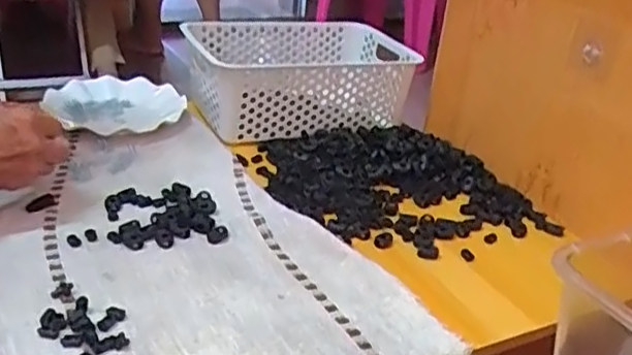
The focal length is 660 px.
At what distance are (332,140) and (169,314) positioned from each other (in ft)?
1.23

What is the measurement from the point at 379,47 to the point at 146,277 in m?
0.56

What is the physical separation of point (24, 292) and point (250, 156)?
33.7 cm

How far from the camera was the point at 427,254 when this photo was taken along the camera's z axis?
0.68 m

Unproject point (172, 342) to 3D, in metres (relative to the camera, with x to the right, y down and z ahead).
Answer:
(-0.113, 0.130, 0.523)

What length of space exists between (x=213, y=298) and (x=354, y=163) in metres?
0.29

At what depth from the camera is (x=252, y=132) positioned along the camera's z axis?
2.794ft

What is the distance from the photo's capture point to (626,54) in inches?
26.17

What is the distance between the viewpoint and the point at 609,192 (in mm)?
715

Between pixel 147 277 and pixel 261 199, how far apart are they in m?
0.17

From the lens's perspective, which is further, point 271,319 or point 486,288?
point 486,288

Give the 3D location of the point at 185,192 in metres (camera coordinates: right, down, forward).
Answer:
(-0.140, 0.016, 0.710)

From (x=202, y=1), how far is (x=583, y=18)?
157.4cm

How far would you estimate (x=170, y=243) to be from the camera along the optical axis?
642 millimetres

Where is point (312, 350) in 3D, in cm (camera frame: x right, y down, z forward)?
(-0.3, 13.9, 53.5)

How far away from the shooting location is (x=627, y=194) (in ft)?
2.29

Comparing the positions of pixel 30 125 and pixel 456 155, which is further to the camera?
pixel 456 155

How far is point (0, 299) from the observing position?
1.795 ft

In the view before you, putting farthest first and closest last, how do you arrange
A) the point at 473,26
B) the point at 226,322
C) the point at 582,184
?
1. the point at 473,26
2. the point at 582,184
3. the point at 226,322

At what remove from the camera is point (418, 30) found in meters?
2.52

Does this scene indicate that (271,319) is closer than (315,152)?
Yes

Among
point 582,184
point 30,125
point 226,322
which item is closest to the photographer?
point 226,322

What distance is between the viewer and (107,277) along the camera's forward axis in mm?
588
